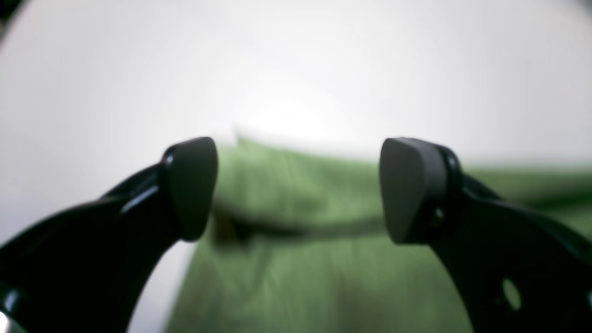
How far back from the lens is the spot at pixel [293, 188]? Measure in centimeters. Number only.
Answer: 20.1
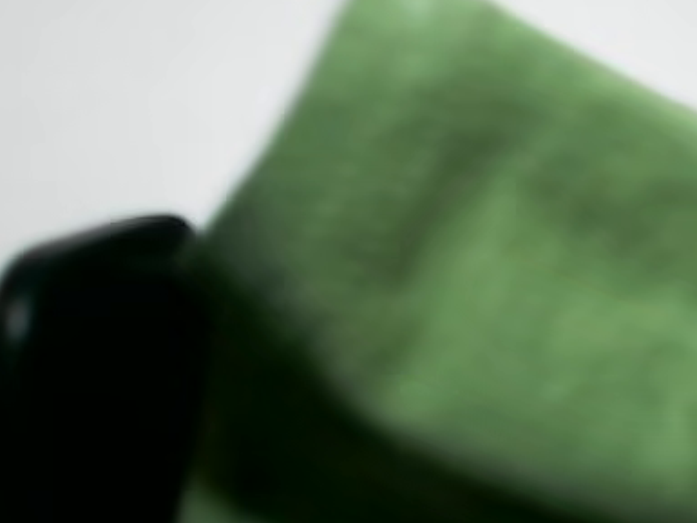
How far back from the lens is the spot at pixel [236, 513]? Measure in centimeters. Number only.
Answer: 11.8
